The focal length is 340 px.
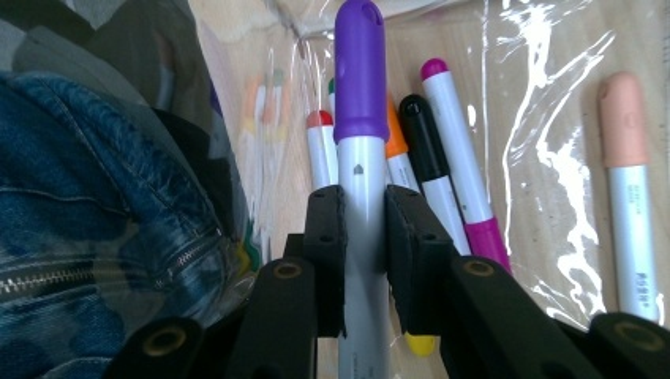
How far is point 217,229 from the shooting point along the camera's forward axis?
27.0cm

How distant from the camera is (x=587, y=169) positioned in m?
0.186

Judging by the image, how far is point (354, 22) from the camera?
126 millimetres

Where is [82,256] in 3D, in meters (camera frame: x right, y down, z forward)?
(-0.141, 0.038, 0.191)

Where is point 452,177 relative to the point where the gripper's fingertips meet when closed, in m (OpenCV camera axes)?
(0.054, -0.013, 0.069)

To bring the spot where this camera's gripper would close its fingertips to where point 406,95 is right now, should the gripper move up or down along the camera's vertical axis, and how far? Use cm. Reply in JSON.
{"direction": "up", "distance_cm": 6.0}

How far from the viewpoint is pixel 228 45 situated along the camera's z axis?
20.5cm

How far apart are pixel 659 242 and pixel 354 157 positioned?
0.613ft

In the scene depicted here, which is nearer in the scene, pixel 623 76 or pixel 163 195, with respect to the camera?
pixel 623 76

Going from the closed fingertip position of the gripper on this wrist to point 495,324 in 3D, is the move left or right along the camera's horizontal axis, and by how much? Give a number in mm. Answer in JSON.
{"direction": "right", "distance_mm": 18}

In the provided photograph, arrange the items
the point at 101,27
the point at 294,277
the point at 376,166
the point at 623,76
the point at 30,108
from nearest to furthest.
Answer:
the point at 294,277 < the point at 376,166 < the point at 623,76 < the point at 30,108 < the point at 101,27

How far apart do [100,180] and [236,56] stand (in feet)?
0.445

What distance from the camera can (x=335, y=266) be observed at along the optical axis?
0.078 meters

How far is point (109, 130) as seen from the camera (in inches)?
10.50

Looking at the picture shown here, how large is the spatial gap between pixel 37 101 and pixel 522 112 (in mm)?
343

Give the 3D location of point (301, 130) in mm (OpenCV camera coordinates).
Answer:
(-20, -35, 204)

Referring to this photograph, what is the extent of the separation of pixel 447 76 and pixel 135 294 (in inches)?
8.92

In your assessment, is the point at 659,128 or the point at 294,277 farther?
the point at 659,128

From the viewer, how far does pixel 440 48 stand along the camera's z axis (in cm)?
18.9

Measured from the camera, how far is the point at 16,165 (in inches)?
7.73

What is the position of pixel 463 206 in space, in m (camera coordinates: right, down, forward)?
(0.068, 0.009, 0.181)

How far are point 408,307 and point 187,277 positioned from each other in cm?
21.3

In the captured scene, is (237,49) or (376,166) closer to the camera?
(376,166)

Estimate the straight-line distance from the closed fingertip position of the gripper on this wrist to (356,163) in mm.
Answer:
15

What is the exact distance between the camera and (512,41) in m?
0.184

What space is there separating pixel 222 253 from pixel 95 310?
0.092 meters

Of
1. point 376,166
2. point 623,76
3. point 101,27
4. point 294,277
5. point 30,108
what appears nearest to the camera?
point 294,277
